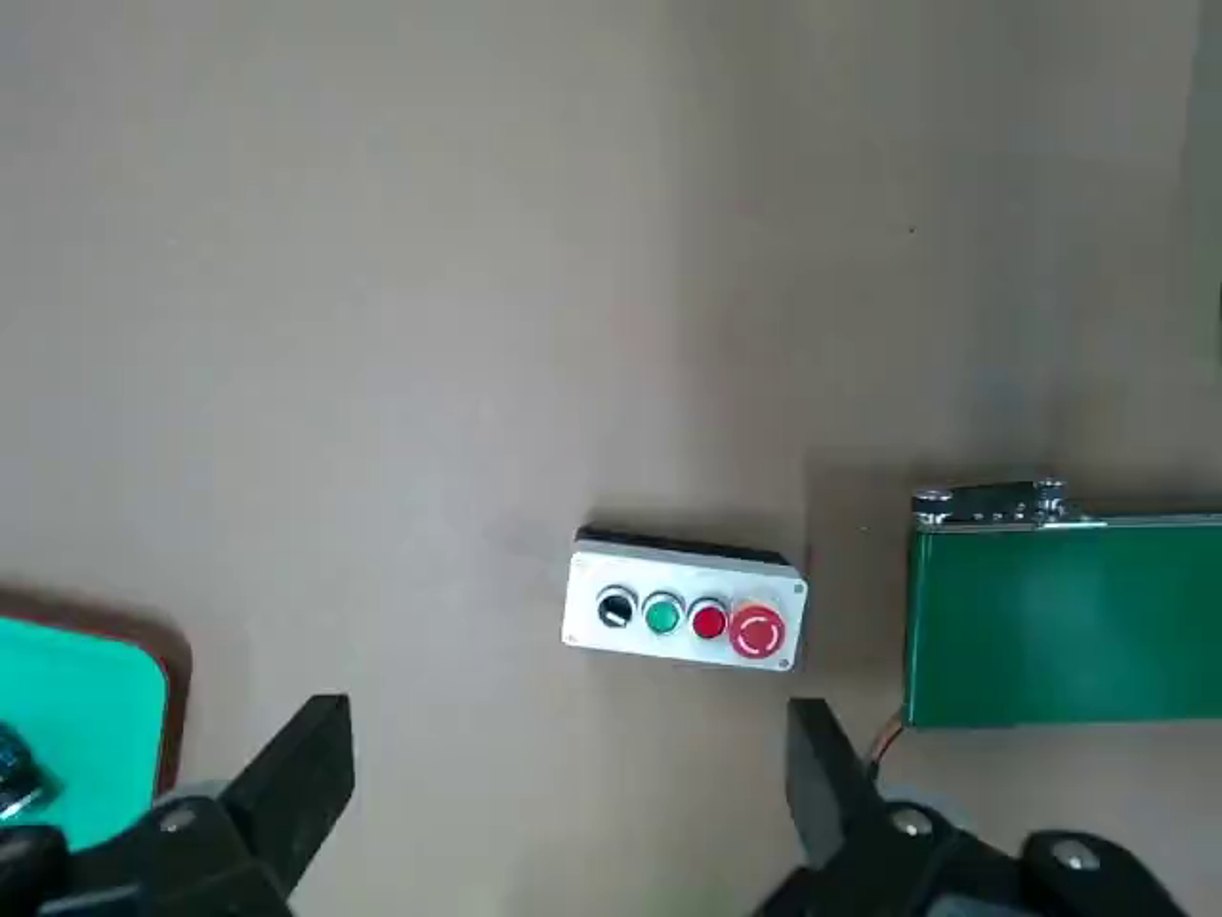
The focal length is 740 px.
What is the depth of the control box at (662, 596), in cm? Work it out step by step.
Physical size ≈ 17.0 cm
Endpoints: (567, 584), (802, 616)
Size in pixels = √((802 − 567)² + (616 − 584)²) = 237 px
Depth = focal length × physical size ÷ size in pixels = 740 × 17.0 ÷ 237 = 53.1 cm
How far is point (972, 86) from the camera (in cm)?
53.0
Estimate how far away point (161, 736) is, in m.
0.60
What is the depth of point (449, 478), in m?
0.58
